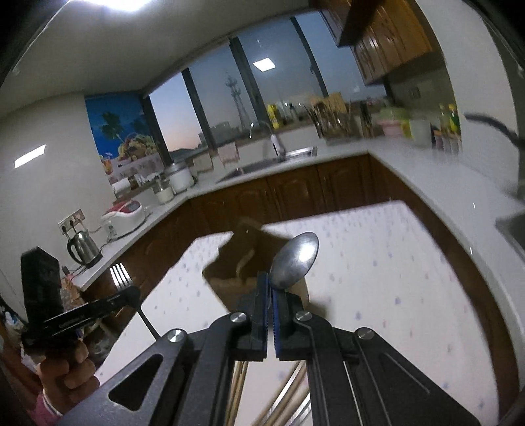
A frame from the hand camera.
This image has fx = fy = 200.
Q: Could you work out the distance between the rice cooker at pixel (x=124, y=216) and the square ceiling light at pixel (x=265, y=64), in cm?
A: Approx. 182.7cm.
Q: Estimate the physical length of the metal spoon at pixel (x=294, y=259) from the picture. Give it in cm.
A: Approx. 3.9cm.
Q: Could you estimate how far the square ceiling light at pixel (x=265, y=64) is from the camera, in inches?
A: Approx. 59.9in.
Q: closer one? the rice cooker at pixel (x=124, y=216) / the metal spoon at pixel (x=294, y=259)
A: The metal spoon.
